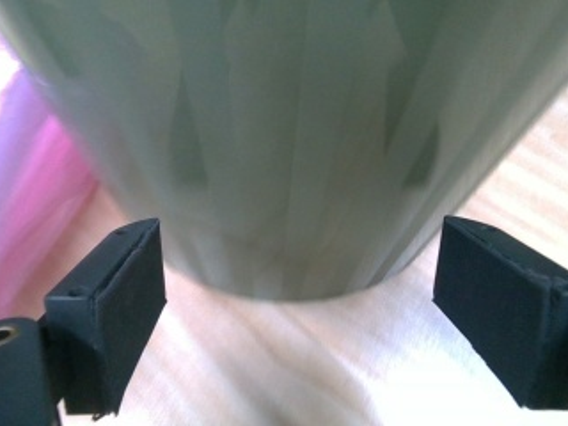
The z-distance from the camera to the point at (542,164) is nineteen centimetres.
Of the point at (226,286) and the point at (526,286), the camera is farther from the point at (226,286).
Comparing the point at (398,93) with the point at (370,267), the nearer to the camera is the point at (398,93).
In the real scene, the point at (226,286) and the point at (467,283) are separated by eight centimetres, point to point.
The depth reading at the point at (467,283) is nine centimetres.
